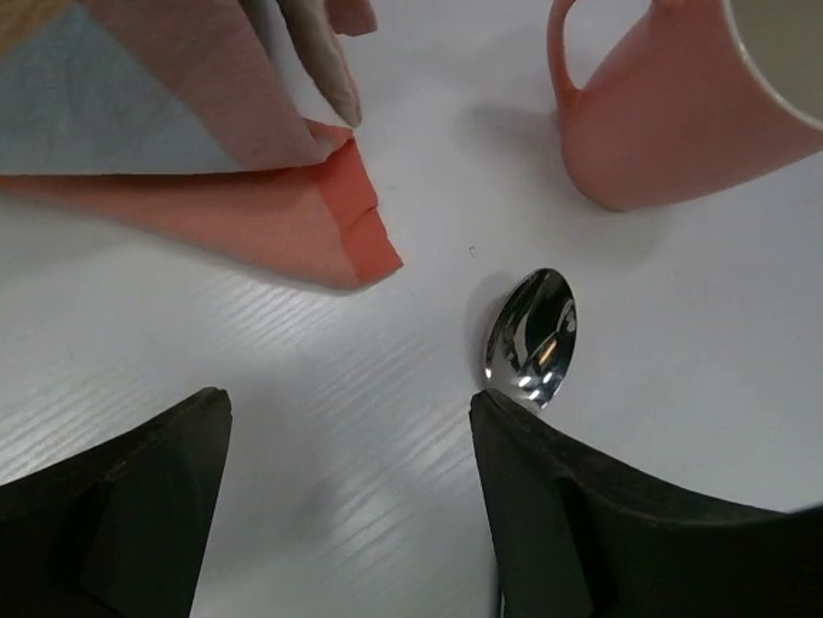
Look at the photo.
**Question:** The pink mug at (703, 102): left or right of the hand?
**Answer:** right

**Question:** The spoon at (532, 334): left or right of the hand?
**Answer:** right

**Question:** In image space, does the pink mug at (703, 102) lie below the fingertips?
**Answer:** no

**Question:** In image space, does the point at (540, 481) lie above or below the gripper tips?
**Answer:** below

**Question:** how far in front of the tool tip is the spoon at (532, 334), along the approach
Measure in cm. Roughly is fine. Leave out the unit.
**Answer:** 6

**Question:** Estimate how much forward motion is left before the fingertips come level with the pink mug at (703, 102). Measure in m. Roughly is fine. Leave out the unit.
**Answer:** 0.10

